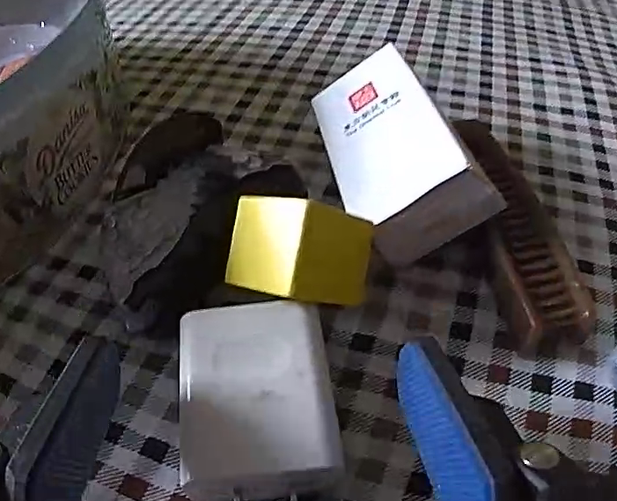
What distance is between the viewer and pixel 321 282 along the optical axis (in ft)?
0.455

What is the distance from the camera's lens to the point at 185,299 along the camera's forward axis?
0.152 metres

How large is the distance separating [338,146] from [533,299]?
8.3 cm

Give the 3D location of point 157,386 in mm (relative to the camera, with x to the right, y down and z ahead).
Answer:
(-42, 39, 146)

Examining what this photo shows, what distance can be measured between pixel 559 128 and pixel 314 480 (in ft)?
0.621

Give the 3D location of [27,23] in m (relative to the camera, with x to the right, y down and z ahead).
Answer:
(-0.179, -0.145, 0.291)

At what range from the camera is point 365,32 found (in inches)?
11.51

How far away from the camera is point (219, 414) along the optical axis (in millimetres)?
120

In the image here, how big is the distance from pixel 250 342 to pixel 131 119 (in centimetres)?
15.2

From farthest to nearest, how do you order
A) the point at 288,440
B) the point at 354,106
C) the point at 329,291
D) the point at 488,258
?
the point at 354,106 → the point at 488,258 → the point at 329,291 → the point at 288,440

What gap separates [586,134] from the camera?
8.67 inches

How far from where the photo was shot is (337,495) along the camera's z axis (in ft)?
0.406

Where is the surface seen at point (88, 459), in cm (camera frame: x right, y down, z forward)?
(-4.0, 4.0, 9.0)

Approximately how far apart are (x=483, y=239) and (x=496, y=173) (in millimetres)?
30

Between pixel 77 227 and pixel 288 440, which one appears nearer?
pixel 288 440

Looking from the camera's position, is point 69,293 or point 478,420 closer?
point 478,420

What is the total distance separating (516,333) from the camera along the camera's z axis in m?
0.148

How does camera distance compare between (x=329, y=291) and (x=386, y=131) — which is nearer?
(x=329, y=291)

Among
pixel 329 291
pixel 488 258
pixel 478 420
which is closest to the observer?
pixel 478 420

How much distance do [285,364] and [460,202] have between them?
0.070 meters

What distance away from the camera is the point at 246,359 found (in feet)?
0.421

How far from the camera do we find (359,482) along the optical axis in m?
0.126

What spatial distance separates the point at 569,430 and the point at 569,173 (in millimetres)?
113
